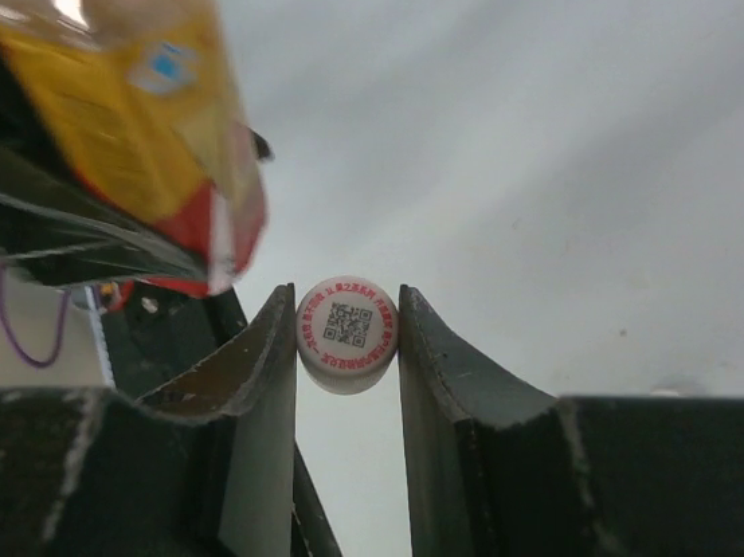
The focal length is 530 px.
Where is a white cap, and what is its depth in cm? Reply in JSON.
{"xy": [347, 316], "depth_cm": 12.9}
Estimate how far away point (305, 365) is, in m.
0.126
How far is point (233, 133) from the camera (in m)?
0.199
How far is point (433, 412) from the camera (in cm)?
6.5
